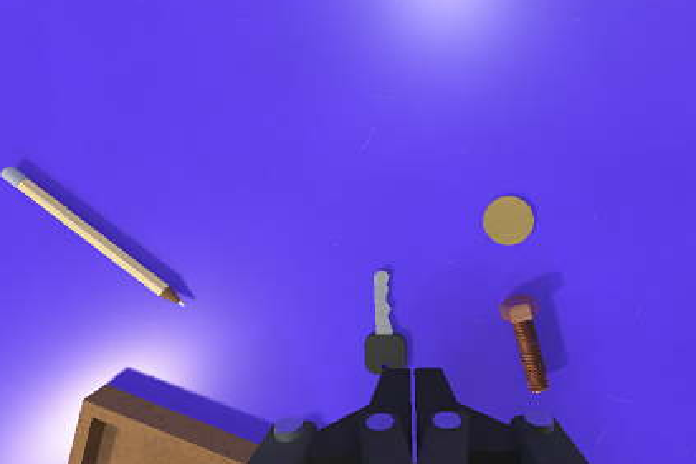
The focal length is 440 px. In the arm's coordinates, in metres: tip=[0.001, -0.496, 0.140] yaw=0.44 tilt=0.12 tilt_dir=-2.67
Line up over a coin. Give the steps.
Coin: pixel (508, 220)
Spot straight below the gripper: (438, 259)
Offset right in the image ~ 0.034 m
Offset up in the image ~ 0.020 m
Image right, in the arm's axes = (cos(yaw), sin(yaw)) = (cos(0.44), sin(0.44)) = (0.905, 0.426)
Image up, in the arm's axes = (-sin(yaw), cos(yaw)) = (-0.426, 0.905)
Move = offset right * image right + offset up * image up = 0.034 * (0.905, 0.426) + 0.020 * (-0.426, 0.905) = (0.022, 0.033) m
Target = tip + move = (0.001, -0.496) + (0.022, 0.033) = (0.023, -0.463) m
Distance to move = sqrt(0.022**2 + 0.033**2) = 0.040 m
Lined up to begin with (within 0.02 m)? 0.040 >= 0.02, so no
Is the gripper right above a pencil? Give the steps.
Pencil: pixel (90, 233)
Spot straight below the gripper: (438, 259)
Offset right in the image ~ -0.182 m
Offset up in the image ~ 0.015 m
Image right, in the arm's axes = (cos(yaw), sin(yaw)) = (cos(0.44), sin(0.44)) = (0.905, 0.426)
Image up, in the arm's axes = (-sin(yaw), cos(yaw)) = (-0.426, 0.905)
Move = offset right * image right + offset up * image up = -0.182 * (0.905, 0.426) + 0.015 * (-0.426, 0.905) = (-0.171, -0.064) m
Target = tip + move = (0.001, -0.496) + (-0.171, -0.064) = (-0.170, -0.560) m
Distance to move = sqrt((-0.171)**2 + (-0.064)**2) = 0.183 m
Lined up (within 0.02 m)? 0.183 >= 0.02, so no
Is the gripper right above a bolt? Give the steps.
Bolt: pixel (528, 342)
Spot straight below the gripper: (438, 259)
Offset right in the image ~ 0.042 m
Offset up in the image ~ -0.036 m
Image right, in the arm's axes = (cos(yaw), sin(yaw)) = (cos(0.44), sin(0.44)) = (0.905, 0.426)
Image up, in the arm's axes = (-sin(yaw), cos(yaw)) = (-0.426, 0.905)
Move = offset right * image right + offset up * image up = 0.042 * (0.905, 0.426) + (-0.036) * (-0.426, 0.905) = (0.053, -0.015) m
Target = tip + move = (0.001, -0.496) + (0.053, -0.015) = (0.054, -0.511) m
Distance to move = sqrt(0.053**2 + (-0.015)**2) = 0.055 m
Lined up (within 0.02 m)? 0.055 >= 0.02, so no
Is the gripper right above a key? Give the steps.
Key: pixel (384, 334)
Spot straight below the gripper: (438, 259)
Offset right in the image ~ -0.028 m
Offset up in the image ~ -0.039 m
Image right, in the arm's axes = (cos(yaw), sin(yaw)) = (cos(0.44), sin(0.44)) = (0.905, 0.426)
Image up, in the arm's axes = (-sin(yaw), cos(yaw)) = (-0.426, 0.905)
Move = offset right * image right + offset up * image up = -0.028 * (0.905, 0.426) + (-0.039) * (-0.426, 0.905) = (-0.009, -0.047) m
Target = tip + move = (0.001, -0.496) + (-0.009, -0.047) = (-0.008, -0.543) m
Distance to move = sqrt((-0.009)**2 + (-0.047)**2) = 0.048 m
Lined up (within 0.02 m)? 0.048 >= 0.02, so no
